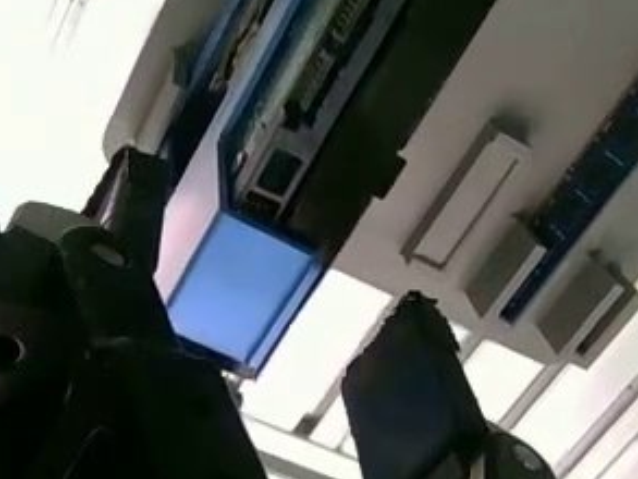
From this vantage point, how far off is pixel (519, 75)?
=> 312 millimeters
From this vantage point, how far off is pixel (155, 460)?
=> 75 millimeters
From this vantage point, how far off is pixel (323, 205)?
=> 160 millimeters
From this vantage point, how far off is pixel (299, 410)?
=> 371 millimeters
From this vantage point, how far off is pixel (610, 449)?
=> 402 millimeters
From this vantage point, how far off is pixel (562, 33)?
=> 308 millimeters
Quick one: depth of pixel (81, 318)?
=> 96 millimeters
